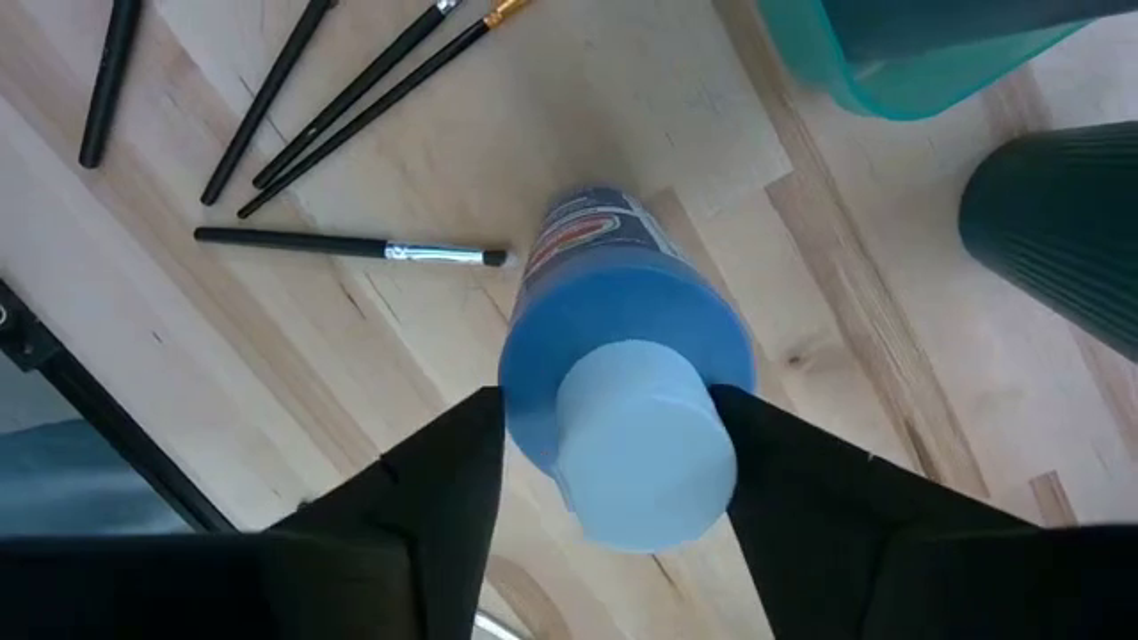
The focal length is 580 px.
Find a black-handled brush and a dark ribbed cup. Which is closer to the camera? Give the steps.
Black-handled brush: pixel (349, 248), depth: about 23.9 cm
Dark ribbed cup: pixel (1057, 226), depth: about 17.0 cm
Comparison: 17.0 < 23.9
Answer: dark ribbed cup
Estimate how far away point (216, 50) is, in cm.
22.0
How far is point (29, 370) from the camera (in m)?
0.270
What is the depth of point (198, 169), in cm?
23.6
